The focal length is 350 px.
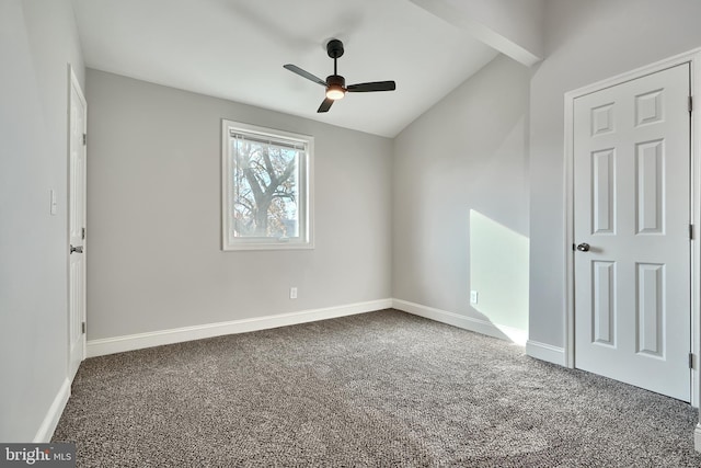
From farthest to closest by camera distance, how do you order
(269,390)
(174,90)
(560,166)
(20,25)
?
(174,90) > (560,166) > (269,390) > (20,25)

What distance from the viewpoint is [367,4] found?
8.81 feet

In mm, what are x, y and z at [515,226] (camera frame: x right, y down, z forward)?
(1575, -73, 3383)

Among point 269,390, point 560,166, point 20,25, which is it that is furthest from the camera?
point 560,166

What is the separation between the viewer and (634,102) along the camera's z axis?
7.76 ft

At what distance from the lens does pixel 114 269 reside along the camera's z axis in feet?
9.84

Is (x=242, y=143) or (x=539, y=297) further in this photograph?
(x=242, y=143)

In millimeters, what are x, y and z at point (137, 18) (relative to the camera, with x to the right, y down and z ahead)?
(-1516, -1536, 2520)

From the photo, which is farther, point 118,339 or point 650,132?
point 118,339

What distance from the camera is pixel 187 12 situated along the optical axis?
2.52 m

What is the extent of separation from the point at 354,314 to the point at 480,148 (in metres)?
2.42

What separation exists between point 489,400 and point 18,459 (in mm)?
2247

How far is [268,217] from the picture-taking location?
3.91 m

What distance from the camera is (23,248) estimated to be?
145cm

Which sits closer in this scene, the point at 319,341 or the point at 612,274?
the point at 612,274

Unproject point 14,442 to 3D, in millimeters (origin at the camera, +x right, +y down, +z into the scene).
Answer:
(-1259, 781, 1328)

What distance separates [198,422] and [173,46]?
8.86ft

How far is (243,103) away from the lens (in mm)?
3656

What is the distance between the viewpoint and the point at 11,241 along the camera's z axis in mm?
1325

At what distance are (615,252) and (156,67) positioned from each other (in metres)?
3.83

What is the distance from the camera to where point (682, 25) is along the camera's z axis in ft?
7.08

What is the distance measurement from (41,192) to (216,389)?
148 cm

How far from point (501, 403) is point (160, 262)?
294 centimetres
